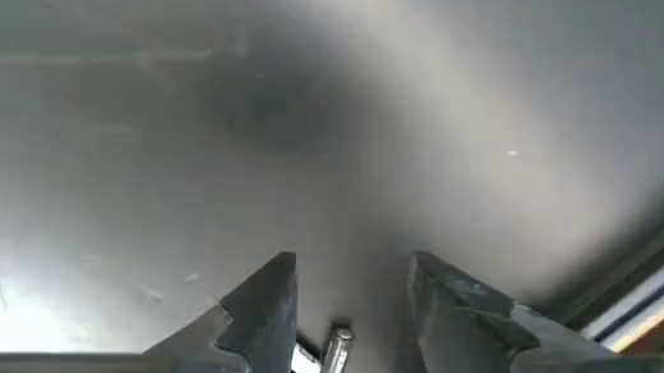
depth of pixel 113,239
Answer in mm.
Roughly 166 millimeters
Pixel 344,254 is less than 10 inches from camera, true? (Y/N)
Y
